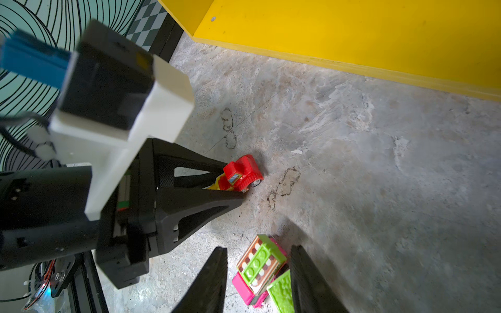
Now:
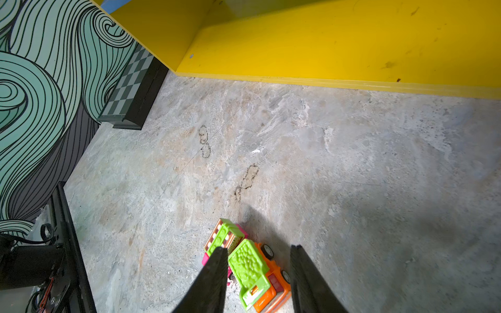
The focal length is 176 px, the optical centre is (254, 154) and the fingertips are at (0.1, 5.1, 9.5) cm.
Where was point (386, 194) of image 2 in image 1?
[485, 241]
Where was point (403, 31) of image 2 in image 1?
out of view
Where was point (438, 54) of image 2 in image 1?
out of view
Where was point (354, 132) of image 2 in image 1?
[439, 150]
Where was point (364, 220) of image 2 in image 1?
[448, 268]
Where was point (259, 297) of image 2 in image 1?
out of view
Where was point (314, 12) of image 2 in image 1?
out of view
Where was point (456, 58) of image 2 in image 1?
out of view
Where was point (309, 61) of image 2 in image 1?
[381, 45]
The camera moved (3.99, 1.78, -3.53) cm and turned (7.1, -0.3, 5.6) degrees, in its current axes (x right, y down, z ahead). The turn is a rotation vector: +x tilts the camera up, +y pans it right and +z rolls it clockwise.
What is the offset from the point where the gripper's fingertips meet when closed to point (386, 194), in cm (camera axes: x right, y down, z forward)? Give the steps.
Same point in image 1: (485, 241)
Lens distortion: small
Without the rotation = (485, 241) rotated by (-7.1, 0.3, -5.6) degrees = (512, 245)
Parallax in x = 512 − 386 = 126 px
Pixels from centre = 512 − 254 = 258 px
Depth = (focal length × move right − pixels from centre × move ahead) ÷ parallax = (176 × 3.99 − 258 × (-3.53)) ÷ 126 = (702.24 − (-910.74)) ÷ 126 = 1612.98 ÷ 126 = 12.8 cm
Right of the camera ≈ 9.6 cm
Down from the camera ≈ 2.7 cm
From the fingertips = (right, down, depth) − fingertips = (9.6, 2.7, 12.8) − (0.1, 5.1, 9.5) = (9.5, -2.4, 3.3) cm
Would the fingertips close on that exact spot? no
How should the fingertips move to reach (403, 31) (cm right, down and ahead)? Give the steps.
Same point in image 1: out of view, so can't triangulate
Depth by eye ≈ 14.9 cm
Right of the camera ≈ 12.6 cm
Down from the camera ≈ -9.8 cm
From the fingertips = (right, down, depth) − fingertips = (12.6, -9.8, 14.9) − (0.1, 5.1, 9.5) = (12.5, -14.9, 5.4) cm
Would the fingertips close on that exact spot? no
